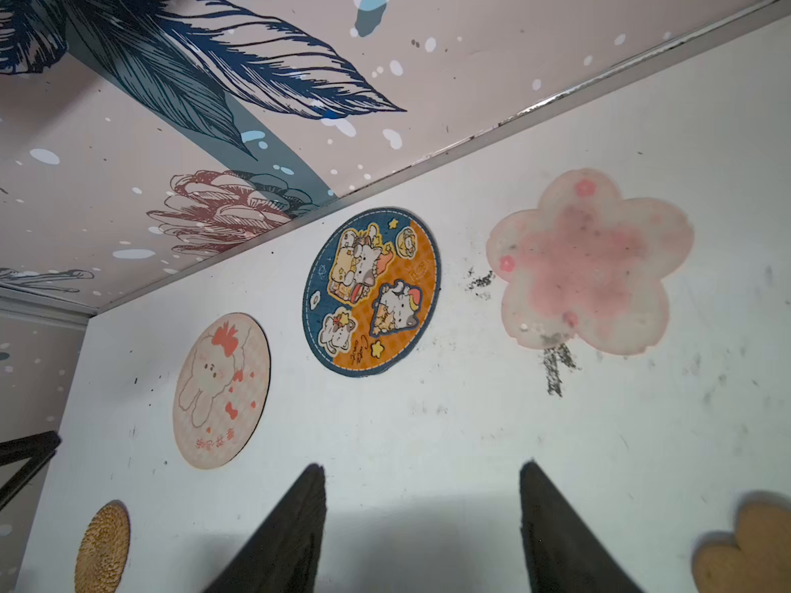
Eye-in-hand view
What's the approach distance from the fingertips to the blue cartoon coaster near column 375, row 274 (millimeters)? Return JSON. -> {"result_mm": 281}
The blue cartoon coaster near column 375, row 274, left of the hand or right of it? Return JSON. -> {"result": "left"}
